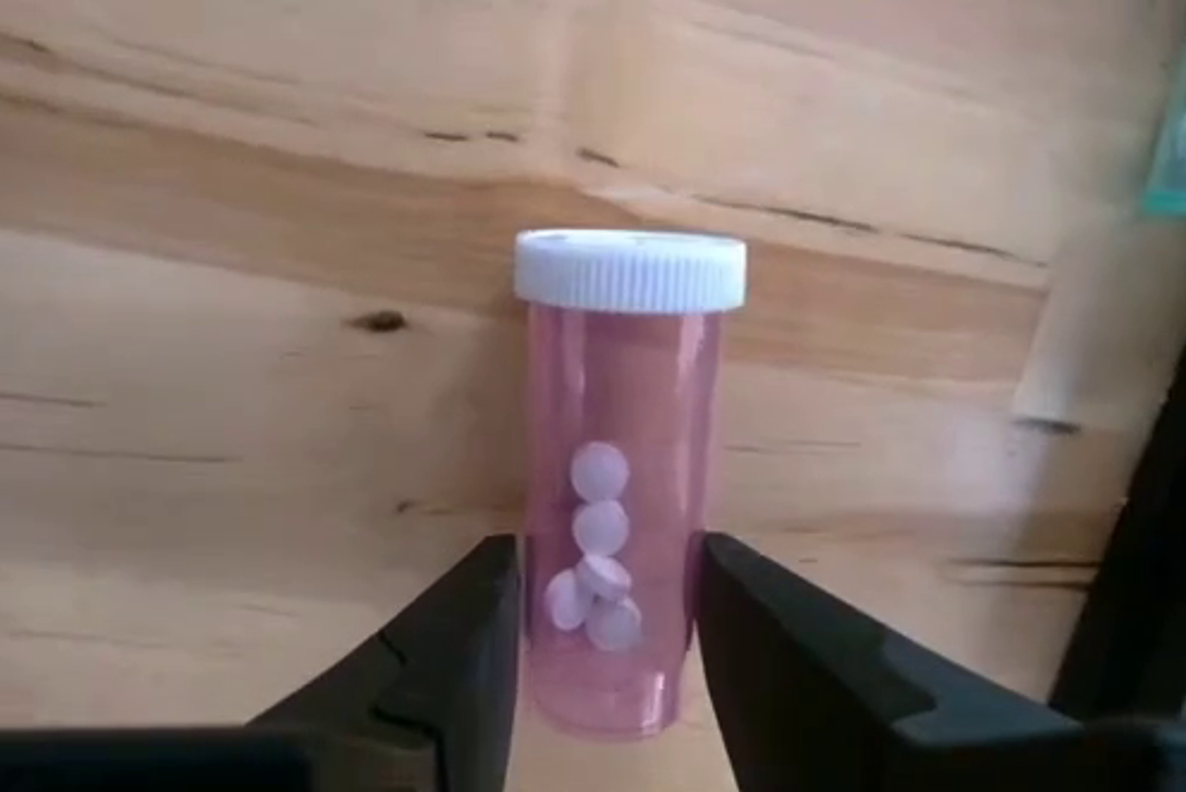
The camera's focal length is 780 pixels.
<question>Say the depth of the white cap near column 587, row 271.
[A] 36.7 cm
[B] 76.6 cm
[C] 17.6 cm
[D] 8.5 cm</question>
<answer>D</answer>
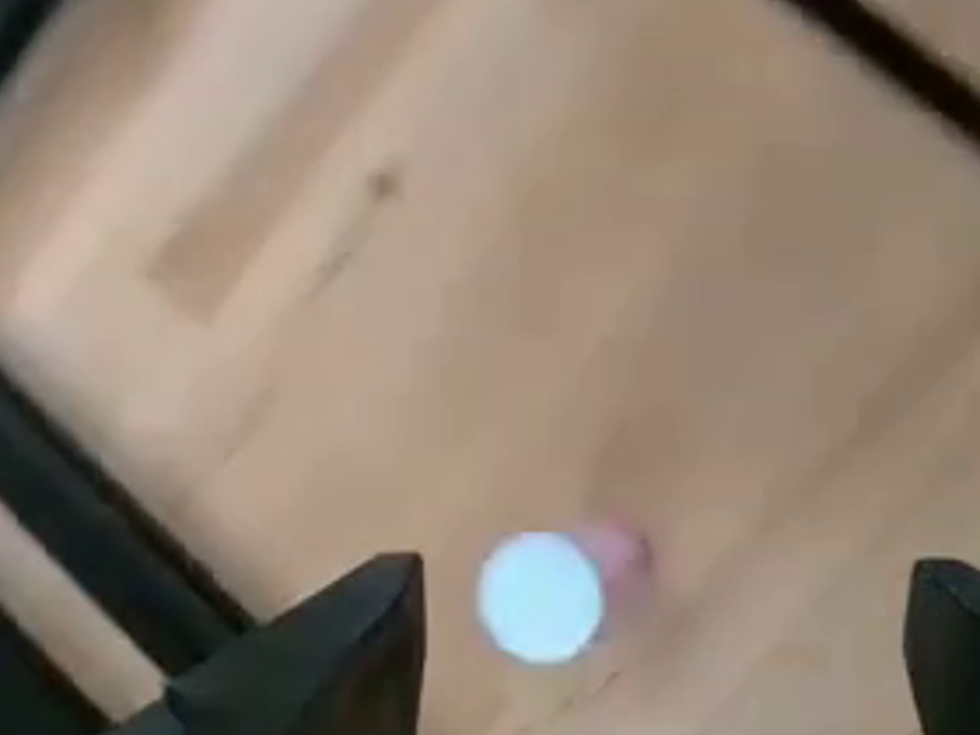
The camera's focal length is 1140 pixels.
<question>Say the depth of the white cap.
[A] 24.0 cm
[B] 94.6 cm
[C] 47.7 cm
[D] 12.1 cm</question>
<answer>A</answer>
